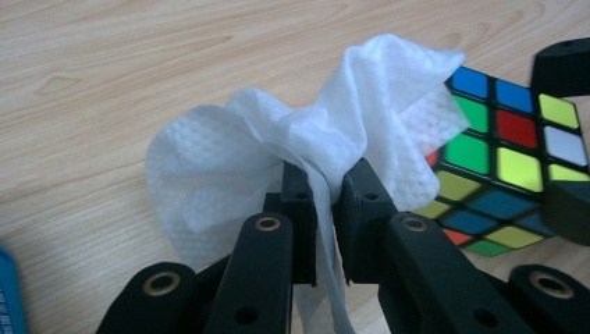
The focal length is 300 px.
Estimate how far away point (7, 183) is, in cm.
13.4
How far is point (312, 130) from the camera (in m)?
0.083
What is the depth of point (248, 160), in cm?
9.5
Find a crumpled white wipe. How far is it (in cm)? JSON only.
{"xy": [306, 132], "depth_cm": 8.2}
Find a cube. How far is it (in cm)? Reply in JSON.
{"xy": [503, 167], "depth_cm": 10.2}
